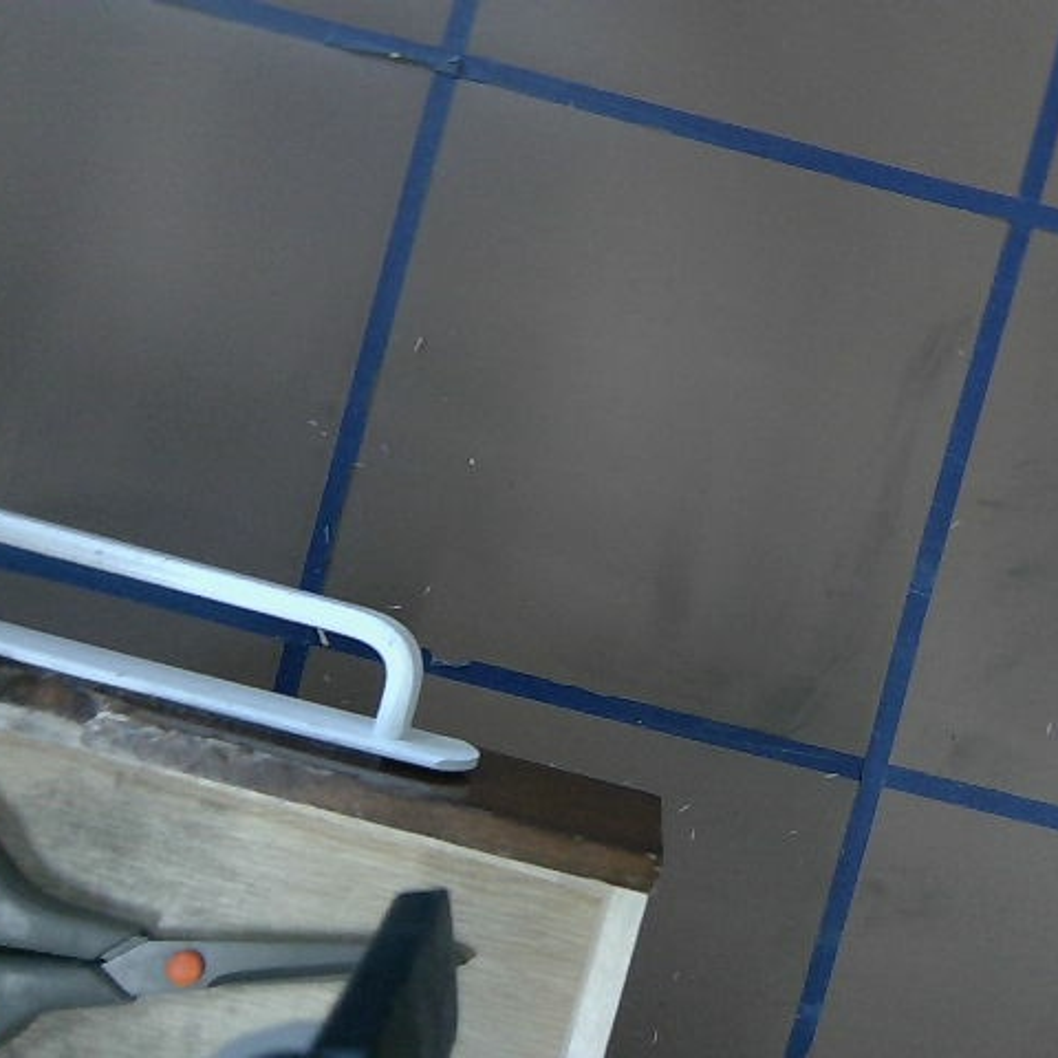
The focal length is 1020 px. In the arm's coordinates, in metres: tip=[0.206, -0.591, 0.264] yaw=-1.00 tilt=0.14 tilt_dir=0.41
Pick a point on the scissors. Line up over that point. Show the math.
Scissors: at (47, 957)
Spot straight below the gripper: (703, 692)
Offset right in the picture ≈ -0.195 m
Offset up in the picture ≈ -0.058 m
Picture right, in the arm's axes = (cos(yaw), sin(yaw)) = (cos(-1.00), sin(-1.00)) = (0.540, -0.841)
Picture up, in the arm's axes = (-sin(yaw), cos(yaw)) = (0.841, 0.540)
Move = offset right · picture right + offset up · picture up = -0.195 · (0.540, -0.841) + (-0.058) · (0.841, 0.540) = (-0.154, 0.133) m
Target = tip + move = (0.206, -0.591) + (-0.154, 0.133) = (0.052, -0.458) m
Length of the move = √((-0.154)² + 0.133²) = 0.203 m
Lined up before the move (within 0.02 m)? 0.203 ≥ 0.02, so no
